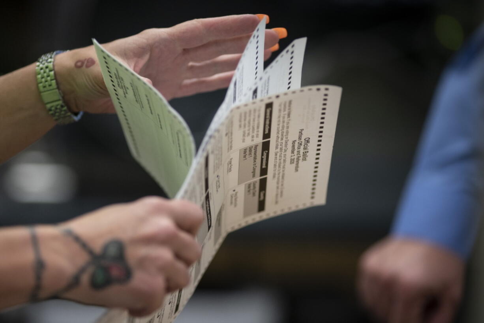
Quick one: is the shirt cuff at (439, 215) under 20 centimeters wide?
Yep.
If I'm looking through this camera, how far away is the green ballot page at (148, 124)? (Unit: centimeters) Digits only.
60.6
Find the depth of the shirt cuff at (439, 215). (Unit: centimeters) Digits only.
102.7
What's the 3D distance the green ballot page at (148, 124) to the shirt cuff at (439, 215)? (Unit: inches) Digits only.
21.7
